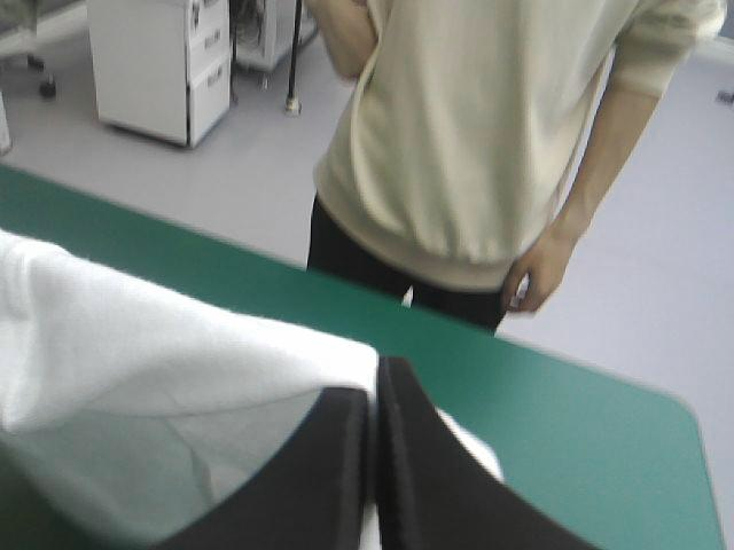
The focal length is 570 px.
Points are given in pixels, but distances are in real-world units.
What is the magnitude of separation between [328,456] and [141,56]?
254.5 centimetres

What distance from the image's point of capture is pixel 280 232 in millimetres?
2224

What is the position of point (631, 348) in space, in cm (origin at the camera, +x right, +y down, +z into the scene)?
(94.0, 35.5, 201.8)

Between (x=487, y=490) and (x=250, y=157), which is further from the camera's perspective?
(x=250, y=157)

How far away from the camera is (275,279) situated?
753 mm

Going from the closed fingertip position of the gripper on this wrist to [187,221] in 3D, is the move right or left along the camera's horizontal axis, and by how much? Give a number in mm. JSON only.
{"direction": "left", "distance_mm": 679}

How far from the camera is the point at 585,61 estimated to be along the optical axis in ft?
2.294

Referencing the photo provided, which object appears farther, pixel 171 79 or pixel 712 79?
pixel 712 79

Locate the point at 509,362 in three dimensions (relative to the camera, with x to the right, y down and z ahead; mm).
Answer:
(184, 146, 725)

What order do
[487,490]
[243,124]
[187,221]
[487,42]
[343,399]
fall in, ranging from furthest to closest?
[243,124] → [187,221] → [487,42] → [343,399] → [487,490]

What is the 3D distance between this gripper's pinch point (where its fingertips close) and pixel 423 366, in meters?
0.583

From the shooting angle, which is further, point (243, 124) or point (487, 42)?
point (243, 124)

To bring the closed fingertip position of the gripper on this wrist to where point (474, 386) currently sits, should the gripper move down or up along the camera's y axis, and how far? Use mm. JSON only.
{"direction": "down", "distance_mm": 134}

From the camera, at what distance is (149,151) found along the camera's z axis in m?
2.473

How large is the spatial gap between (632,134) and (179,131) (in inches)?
83.21

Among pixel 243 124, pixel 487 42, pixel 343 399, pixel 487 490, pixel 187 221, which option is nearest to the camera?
pixel 487 490

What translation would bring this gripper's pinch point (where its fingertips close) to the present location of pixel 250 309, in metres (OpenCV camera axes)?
(-0.143, 0.044, 0.577)

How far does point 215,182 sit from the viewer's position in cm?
239.1

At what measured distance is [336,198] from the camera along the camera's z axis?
34.49 inches

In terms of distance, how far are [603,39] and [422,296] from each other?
1.531 ft

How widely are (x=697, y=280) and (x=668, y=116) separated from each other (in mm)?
1756

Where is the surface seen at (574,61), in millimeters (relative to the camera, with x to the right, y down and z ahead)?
(252, -226, 689)

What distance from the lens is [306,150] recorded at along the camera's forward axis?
2736 millimetres

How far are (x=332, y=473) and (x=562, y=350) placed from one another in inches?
79.56

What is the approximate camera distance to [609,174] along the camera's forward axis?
77.9cm

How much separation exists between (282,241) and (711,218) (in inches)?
85.03

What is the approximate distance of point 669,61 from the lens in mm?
721
